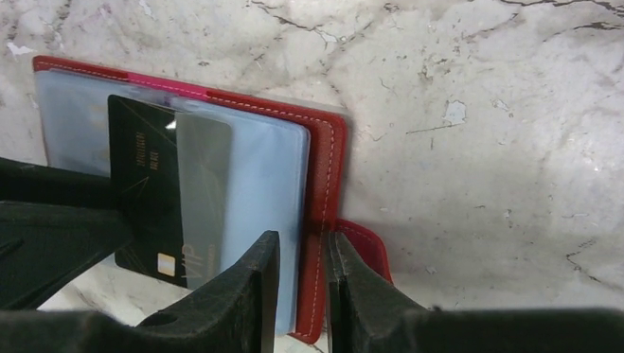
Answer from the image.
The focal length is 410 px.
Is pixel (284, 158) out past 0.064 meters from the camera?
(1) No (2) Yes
2

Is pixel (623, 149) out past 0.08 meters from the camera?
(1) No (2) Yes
2

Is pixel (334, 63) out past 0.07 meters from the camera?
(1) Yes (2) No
1

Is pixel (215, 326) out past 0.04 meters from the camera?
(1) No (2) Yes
2

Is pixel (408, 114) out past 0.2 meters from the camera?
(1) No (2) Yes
1

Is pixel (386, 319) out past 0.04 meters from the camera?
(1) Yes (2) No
1

